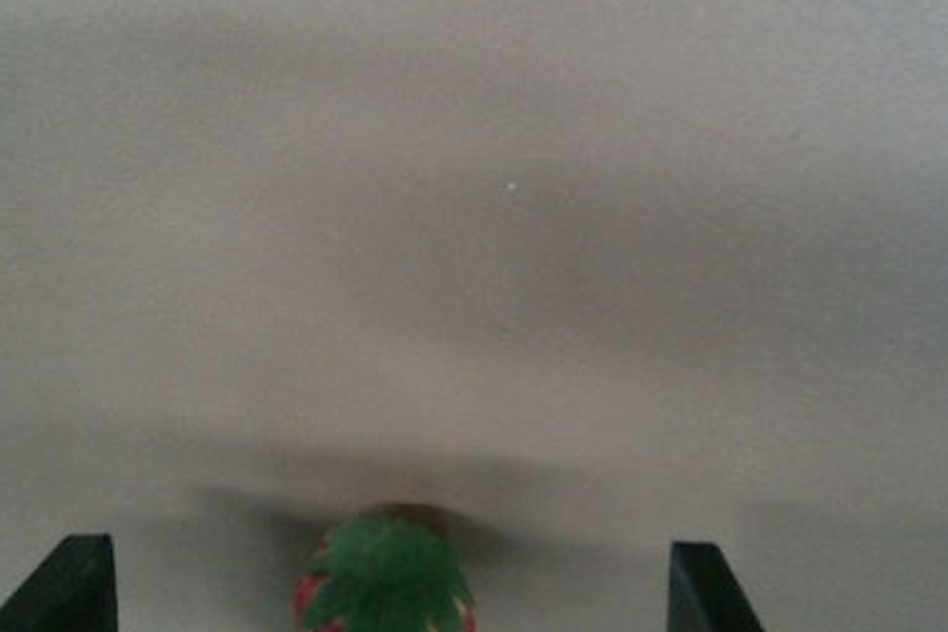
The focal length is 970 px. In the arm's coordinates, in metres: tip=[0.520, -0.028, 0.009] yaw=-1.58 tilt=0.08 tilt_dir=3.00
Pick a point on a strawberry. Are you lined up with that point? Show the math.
Strawberry: at (384, 603)
Going straight down, the gripper lands at: (401, 565)
Offset right in the picture ~ -0.002 m
Offset up in the picture ~ 0.001 m
Picture right, in the arm's axes = (cos(yaw), sin(yaw)) = (cos(-1.58), sin(-1.58)) = (-0.009, -1.000)
Picture up, in the arm's axes = (-sin(yaw), cos(yaw)) = (1.000, -0.009)
Move = offset right * picture right + offset up * picture up = -0.002 * (-0.009, -1.000) + 0.001 * (1.000, -0.009) = (0.001, 0.002) m
Target = tip + move = (0.520, -0.028) + (0.001, 0.002) = (0.521, -0.026) m
Distance to move = sqrt(0.001**2 + 0.002**2) = 0.002 m
Lined up (within 0.02 m)? 0.002 < 0.02, so yes
